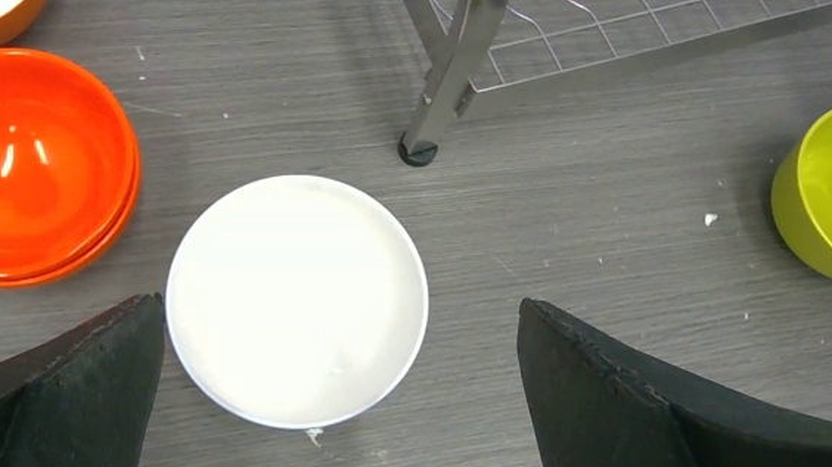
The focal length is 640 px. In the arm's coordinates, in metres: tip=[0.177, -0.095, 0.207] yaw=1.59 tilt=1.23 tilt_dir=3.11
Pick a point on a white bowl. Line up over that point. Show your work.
White bowl: at (295, 280)
Spot straight below the gripper: (300, 389)
Error right in the picture ≈ -0.003 m
Error up in the picture ≈ 0.054 m
Picture right, in the arm's axes = (cos(yaw), sin(yaw)) = (cos(1.59), sin(1.59)) = (-0.019, 1.000)
Picture up, in the arm's axes = (-sin(yaw), cos(yaw)) = (-1.000, -0.019)
Move = error right × picture right + error up × picture up = -0.003 × (-0.019, 1.000) + 0.054 × (-1.000, -0.019) = (-0.054, -0.004) m
Goal = tip + move = (0.177, -0.095) + (-0.054, -0.004) = (0.123, -0.099) m
Distance to move = √((-0.054)² + (-0.004)²) = 0.054 m
Already lined up (within 0.02 m)? 0.054 ≥ 0.02, so no
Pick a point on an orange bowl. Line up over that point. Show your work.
Orange bowl: at (3, 155)
Spot straight below the gripper: (300, 389)
Error right in the picture ≈ -0.148 m
Error up in the picture ≈ 0.111 m
Picture right, in the arm's axes = (cos(yaw), sin(yaw)) = (cos(1.59), sin(1.59)) = (-0.019, 1.000)
Picture up, in the arm's axes = (-sin(yaw), cos(yaw)) = (-1.000, -0.019)
Move = error right × picture right + error up × picture up = -0.148 × (-0.019, 1.000) + 0.111 × (-1.000, -0.019) = (-0.108, -0.150) m
Goal = tip + move = (0.177, -0.095) + (-0.108, -0.150) = (0.069, -0.245) m
Distance to move = √((-0.108)² + (-0.150)²) = 0.185 m
Already lined up (within 0.02 m)? 0.185 ≥ 0.02, so no
